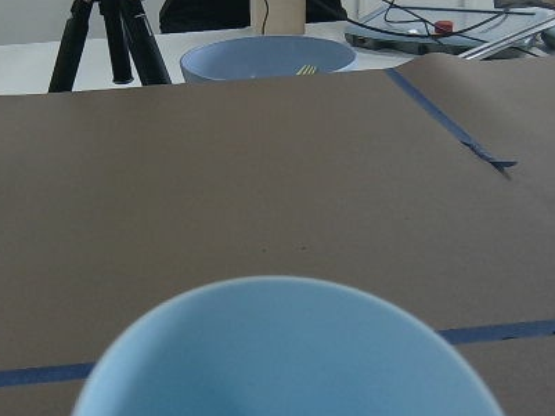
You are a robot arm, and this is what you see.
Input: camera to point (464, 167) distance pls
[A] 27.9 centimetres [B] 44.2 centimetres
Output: [B] 44.2 centimetres
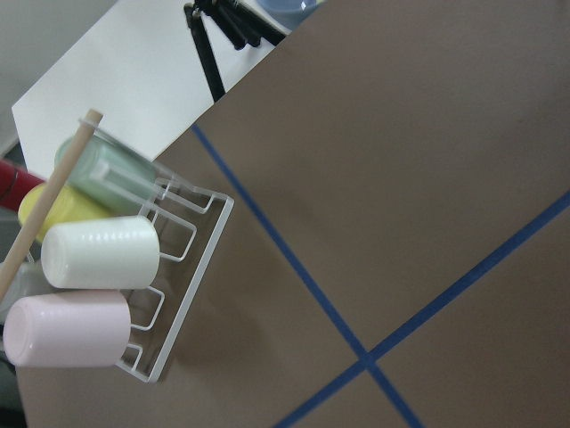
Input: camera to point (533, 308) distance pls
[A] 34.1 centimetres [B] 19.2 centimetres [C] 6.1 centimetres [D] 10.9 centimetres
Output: [A] 34.1 centimetres
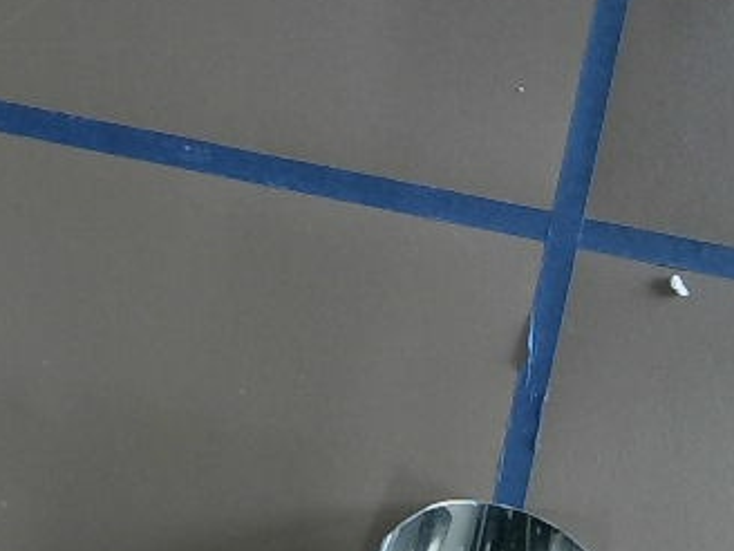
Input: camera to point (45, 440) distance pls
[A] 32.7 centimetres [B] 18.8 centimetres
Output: [A] 32.7 centimetres
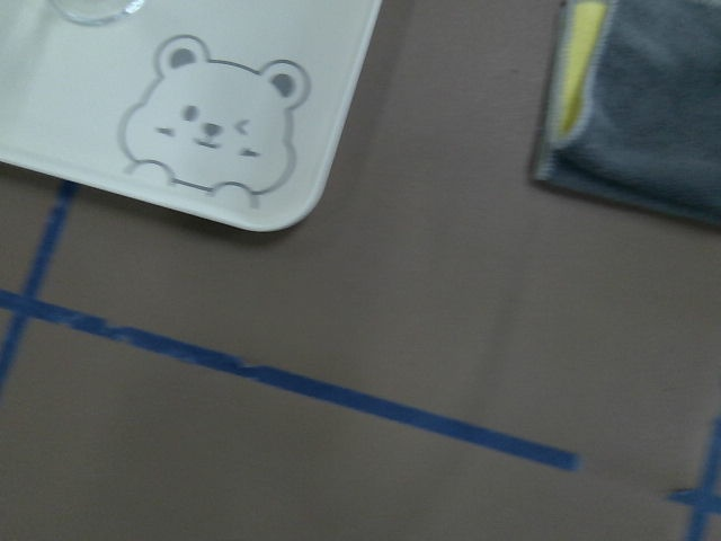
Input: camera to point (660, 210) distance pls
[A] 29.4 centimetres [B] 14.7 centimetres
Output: [A] 29.4 centimetres
